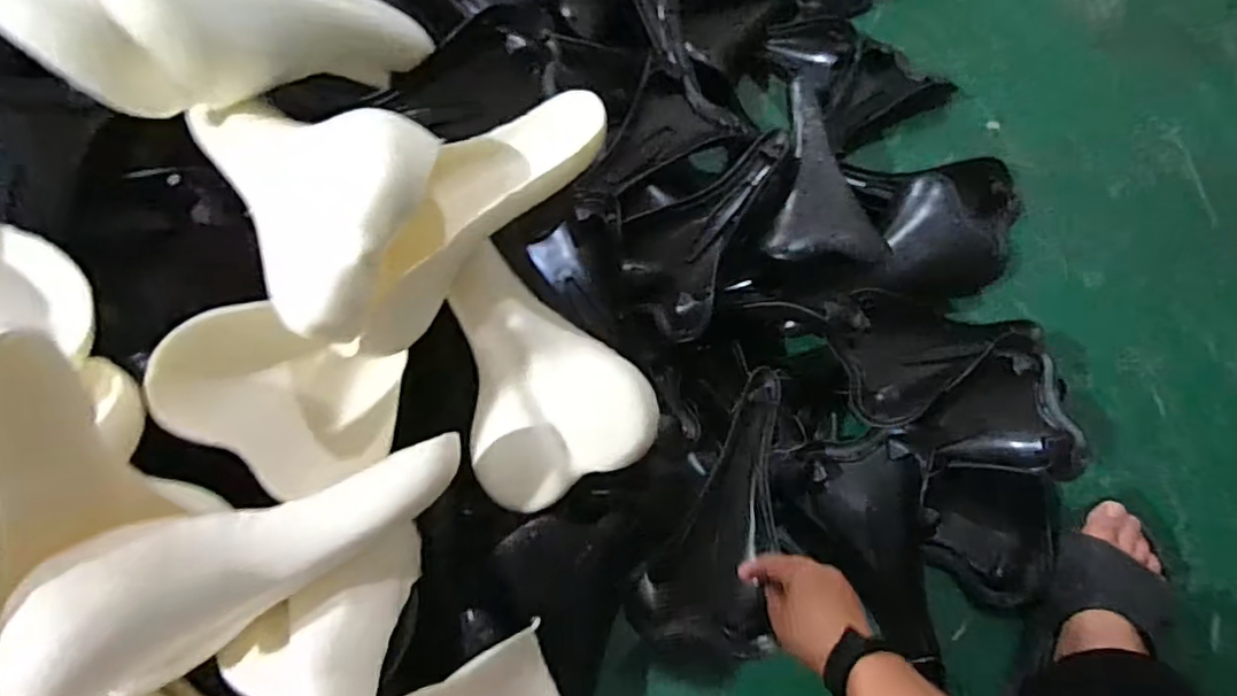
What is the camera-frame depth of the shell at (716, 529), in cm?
61.6
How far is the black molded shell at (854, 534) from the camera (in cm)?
66.4
